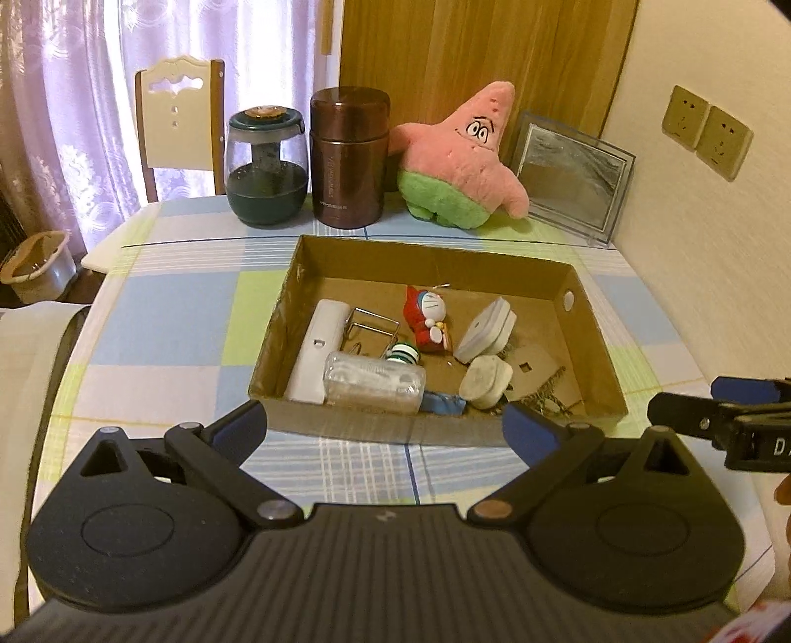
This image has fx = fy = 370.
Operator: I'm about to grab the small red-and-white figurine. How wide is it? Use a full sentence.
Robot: The real width of the small red-and-white figurine is roughly 4.1 cm.
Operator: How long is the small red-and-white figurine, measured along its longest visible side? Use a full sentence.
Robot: Taking its longest dimension, the small red-and-white figurine measures about 6.3 cm.
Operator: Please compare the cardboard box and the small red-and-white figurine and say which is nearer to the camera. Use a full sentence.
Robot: Comparing the cardboard box and the small red-and-white figurine, the smaller distance from the camera belongs to the small red-and-white figurine.
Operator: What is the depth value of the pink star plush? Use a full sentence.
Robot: The distance from the camera to the pink star plush is 47.3 cm.
